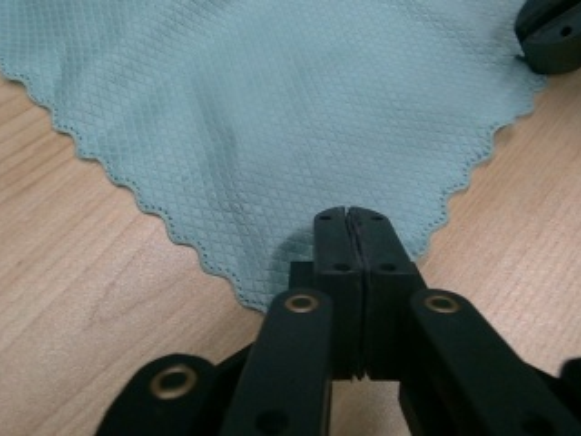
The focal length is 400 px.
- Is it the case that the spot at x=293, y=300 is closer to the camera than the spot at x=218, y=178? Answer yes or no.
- yes
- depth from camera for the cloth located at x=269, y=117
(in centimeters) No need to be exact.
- Estimated at 13 centimetres.
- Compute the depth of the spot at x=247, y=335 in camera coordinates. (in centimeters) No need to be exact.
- Close to 11 centimetres.
